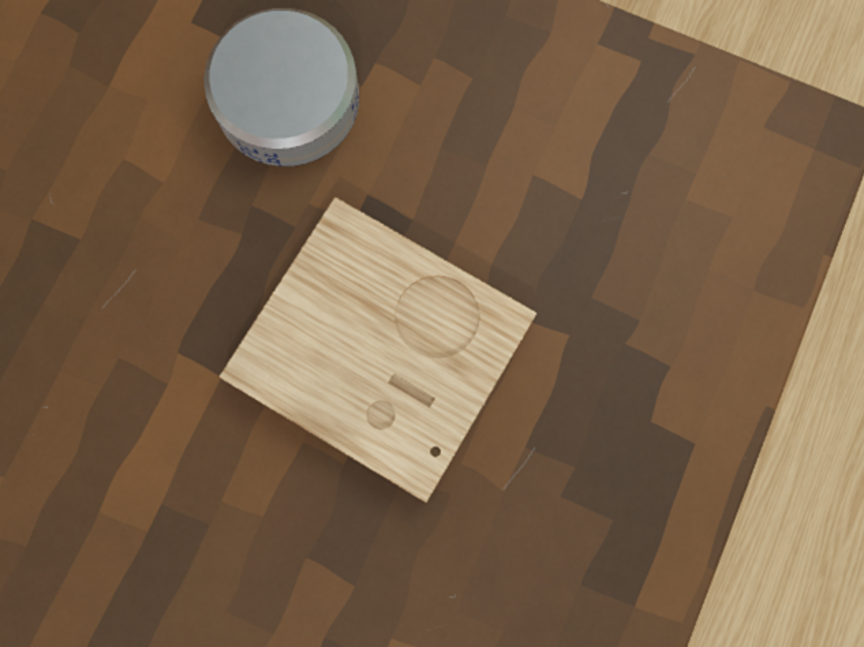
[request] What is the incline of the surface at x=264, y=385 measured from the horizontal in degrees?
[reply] 0 degrees
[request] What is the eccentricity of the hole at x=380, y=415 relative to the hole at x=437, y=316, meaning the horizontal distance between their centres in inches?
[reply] 2.4in
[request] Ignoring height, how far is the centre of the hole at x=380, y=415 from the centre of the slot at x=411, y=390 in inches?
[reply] 0.8in
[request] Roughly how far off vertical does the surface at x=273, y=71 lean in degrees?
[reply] 90 degrees
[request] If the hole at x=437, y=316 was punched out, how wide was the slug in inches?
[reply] 1.8in
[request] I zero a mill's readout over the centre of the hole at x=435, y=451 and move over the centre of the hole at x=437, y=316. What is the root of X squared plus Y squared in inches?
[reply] 2.9in
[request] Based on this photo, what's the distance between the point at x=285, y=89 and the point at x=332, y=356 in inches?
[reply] 5.9in
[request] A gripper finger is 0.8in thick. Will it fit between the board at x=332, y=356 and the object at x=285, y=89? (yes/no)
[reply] Yes
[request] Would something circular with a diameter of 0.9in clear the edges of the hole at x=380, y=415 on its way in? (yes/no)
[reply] No
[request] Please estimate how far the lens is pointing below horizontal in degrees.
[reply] 79 degrees
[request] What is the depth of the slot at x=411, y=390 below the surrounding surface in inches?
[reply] 0.2in
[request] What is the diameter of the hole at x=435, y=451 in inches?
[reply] 0.2in
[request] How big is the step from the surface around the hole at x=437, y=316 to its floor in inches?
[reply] 0.2in
